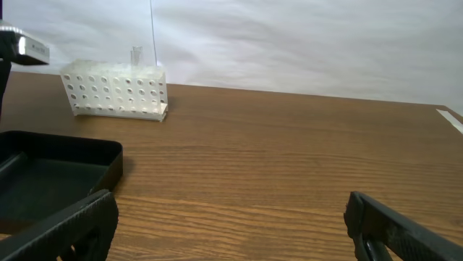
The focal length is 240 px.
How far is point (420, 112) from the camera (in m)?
0.59
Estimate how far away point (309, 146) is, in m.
0.43
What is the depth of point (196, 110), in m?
0.52
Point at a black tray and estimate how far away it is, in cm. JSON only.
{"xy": [56, 167], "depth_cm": 34.0}
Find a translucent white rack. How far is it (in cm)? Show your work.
Pixel: (116, 90)
Endpoints: (64, 86), (166, 93)
Apparent size = √((166 − 64)² + (93 − 86)²) = 102 px
Real size ≈ 18.9 cm
Distance from the camera = focal length × real size / apparent size = 240 × 18.9 / 102 = 44.5 cm
